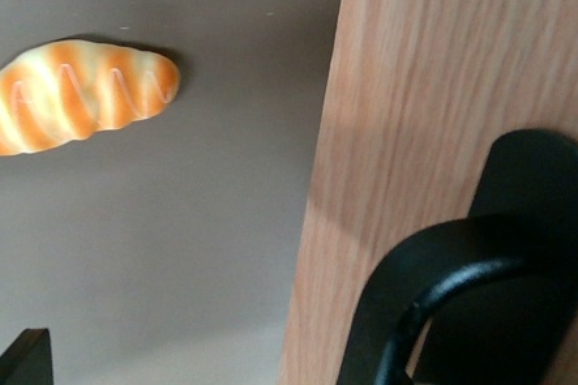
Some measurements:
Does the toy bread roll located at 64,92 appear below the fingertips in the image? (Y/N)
N
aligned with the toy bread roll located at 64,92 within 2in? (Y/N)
N
